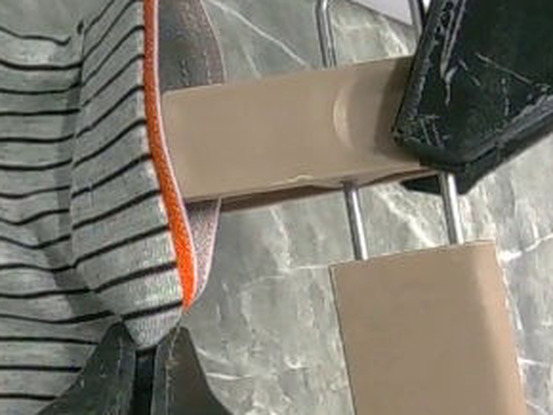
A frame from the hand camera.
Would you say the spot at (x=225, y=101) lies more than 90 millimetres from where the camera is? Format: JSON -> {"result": true}
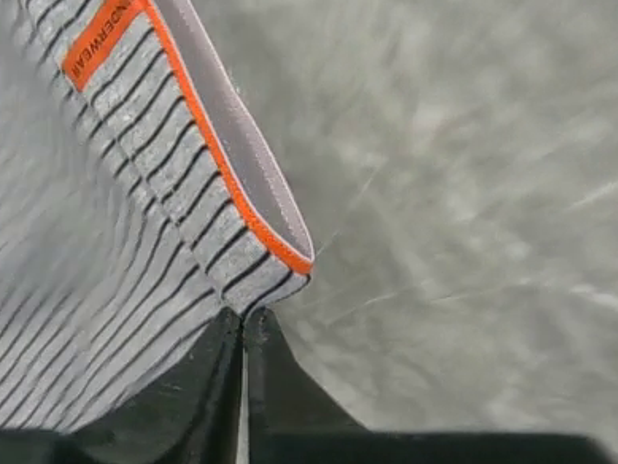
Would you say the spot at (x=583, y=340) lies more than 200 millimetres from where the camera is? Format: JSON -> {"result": true}
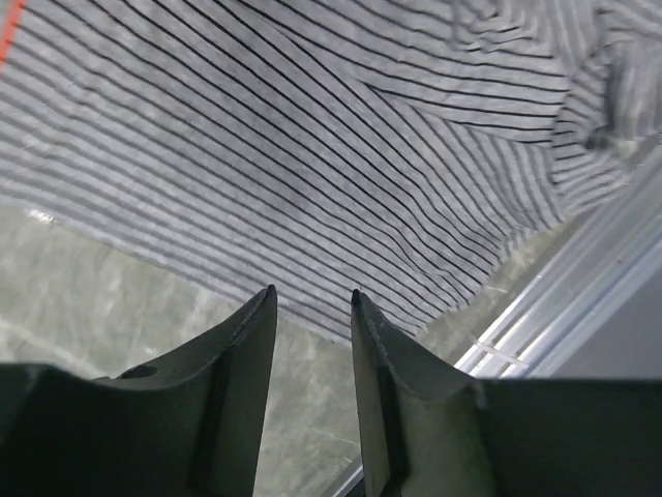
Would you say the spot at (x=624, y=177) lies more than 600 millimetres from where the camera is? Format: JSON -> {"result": false}
